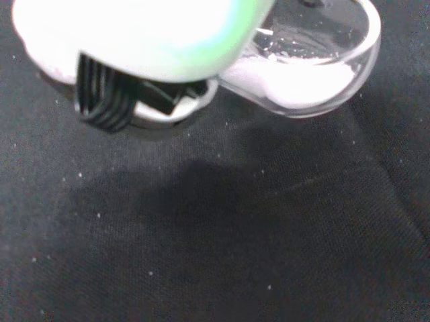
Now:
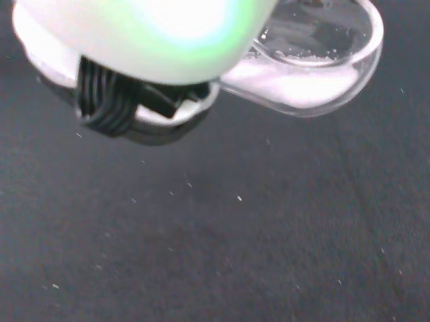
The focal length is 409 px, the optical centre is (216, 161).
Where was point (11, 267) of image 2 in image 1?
out of view
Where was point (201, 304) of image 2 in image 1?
[97, 159]
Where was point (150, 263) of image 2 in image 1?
[30, 123]
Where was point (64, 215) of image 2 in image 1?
out of view
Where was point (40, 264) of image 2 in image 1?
out of view
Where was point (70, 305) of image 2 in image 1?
out of view
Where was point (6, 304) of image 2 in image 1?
out of view
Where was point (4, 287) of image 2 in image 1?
out of view
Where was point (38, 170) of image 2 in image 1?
out of view
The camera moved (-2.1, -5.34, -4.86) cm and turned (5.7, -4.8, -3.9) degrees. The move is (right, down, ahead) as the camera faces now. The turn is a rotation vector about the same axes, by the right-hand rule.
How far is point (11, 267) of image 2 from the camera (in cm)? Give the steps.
Match in image 1: out of view, so can't triangulate
Depth by eye ≈ 21.0 cm
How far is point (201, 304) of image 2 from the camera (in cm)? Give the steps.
Match in image 1: (97, 159)
Lens distortion: small
With the camera's turn undone = (97, 159) rotated by (-5.7, 4.8, 3.9) degrees = (132, 193)
Shift in y = 193 − 304 = -111 px
Pixels from centre = 193 − 161 = 32 px
Depth = (focal length × move down − pixels from centre × move ahead) / shift = (409 × (-5.34) − 32 × (-4.86)) / (-111) = (-2184.06 − (-155.52)) / (-111) = -2028.54 / (-111) = 18.3 cm
